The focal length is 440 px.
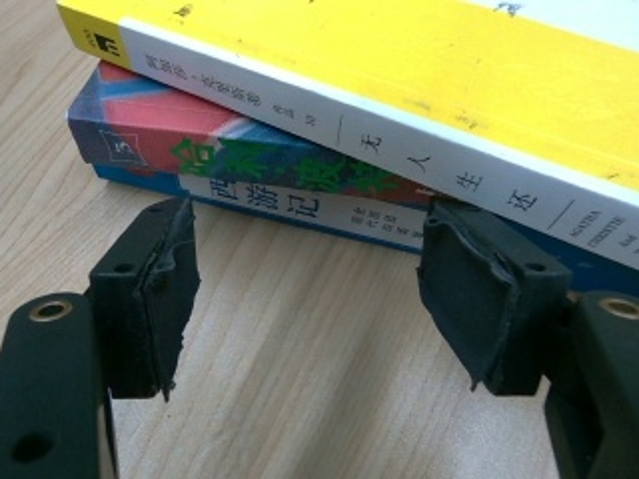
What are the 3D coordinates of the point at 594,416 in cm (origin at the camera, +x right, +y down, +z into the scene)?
(4.1, 2.6, 6.8)

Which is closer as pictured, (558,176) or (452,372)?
(558,176)

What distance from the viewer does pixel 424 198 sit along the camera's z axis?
0.327ft

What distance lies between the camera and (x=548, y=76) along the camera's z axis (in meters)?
0.096

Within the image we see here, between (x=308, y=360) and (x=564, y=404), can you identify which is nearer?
(x=564, y=404)

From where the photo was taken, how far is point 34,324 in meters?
0.064

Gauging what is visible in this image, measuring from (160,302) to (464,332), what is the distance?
0.190 feet

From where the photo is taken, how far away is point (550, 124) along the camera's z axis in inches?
3.53

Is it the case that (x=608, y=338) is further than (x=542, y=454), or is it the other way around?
(x=542, y=454)

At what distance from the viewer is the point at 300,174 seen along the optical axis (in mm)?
111

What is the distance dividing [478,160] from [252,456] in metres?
0.093

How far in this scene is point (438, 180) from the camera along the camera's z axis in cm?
8.4

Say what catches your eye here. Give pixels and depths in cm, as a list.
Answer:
- spines (278, 170): 11.0 cm
- red-and-green book (188, 144): 10.7 cm

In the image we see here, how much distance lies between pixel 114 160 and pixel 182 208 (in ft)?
0.114

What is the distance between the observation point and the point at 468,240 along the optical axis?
0.276 ft

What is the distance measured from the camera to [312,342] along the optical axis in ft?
0.428

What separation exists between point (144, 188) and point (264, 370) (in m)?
0.080

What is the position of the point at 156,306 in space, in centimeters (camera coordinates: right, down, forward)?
(-2.9, 1.2, 7.4)
